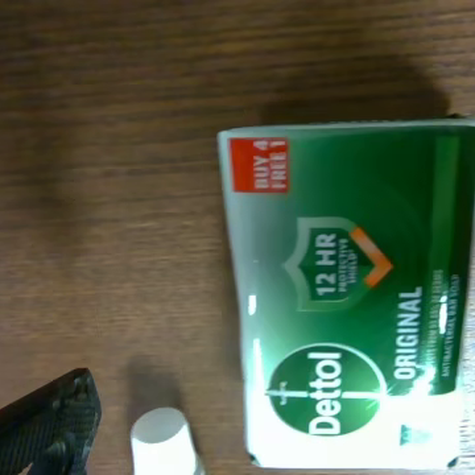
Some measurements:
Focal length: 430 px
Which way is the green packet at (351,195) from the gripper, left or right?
right

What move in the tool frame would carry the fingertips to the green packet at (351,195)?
right: 1.0 cm, up: 4.2 cm, forward: 1.3 cm

